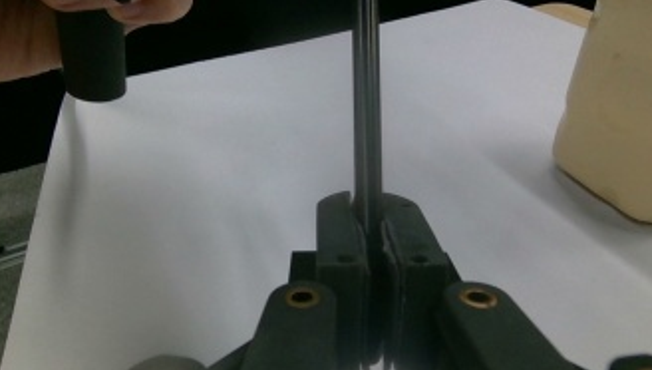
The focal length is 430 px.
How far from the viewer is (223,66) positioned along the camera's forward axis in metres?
0.440

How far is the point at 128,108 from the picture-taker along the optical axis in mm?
386

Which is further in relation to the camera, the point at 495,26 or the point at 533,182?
the point at 495,26

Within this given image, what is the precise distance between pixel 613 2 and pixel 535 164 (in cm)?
10.2

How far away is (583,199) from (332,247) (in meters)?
0.217

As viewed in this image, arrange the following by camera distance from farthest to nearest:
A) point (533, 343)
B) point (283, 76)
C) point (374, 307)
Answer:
point (283, 76), point (374, 307), point (533, 343)

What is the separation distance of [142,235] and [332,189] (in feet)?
0.386

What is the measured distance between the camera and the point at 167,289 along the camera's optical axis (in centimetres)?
22.0

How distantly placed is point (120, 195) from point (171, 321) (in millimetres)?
118

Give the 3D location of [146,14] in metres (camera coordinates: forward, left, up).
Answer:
(0.176, 0.072, 0.068)

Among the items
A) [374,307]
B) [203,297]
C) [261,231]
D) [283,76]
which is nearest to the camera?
[374,307]

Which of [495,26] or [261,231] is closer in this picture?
[261,231]

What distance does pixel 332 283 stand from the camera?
0.077 meters

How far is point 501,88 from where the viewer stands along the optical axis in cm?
35.4

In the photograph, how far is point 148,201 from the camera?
278mm

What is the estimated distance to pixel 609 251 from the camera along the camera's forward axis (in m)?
0.214

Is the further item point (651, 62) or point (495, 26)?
point (495, 26)

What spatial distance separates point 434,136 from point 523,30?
8.64 inches

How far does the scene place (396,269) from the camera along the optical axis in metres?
0.079

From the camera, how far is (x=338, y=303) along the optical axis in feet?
0.254

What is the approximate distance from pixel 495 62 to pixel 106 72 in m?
0.324

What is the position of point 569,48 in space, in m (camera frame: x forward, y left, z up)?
(0.402, -0.225, 0.125)

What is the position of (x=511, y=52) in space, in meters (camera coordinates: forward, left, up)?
(0.406, -0.173, 0.123)
